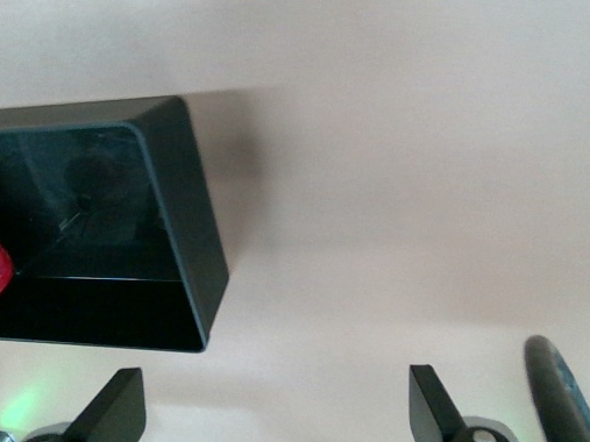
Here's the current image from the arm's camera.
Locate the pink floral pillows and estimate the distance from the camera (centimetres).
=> I don't see any pink floral pillows in this image.
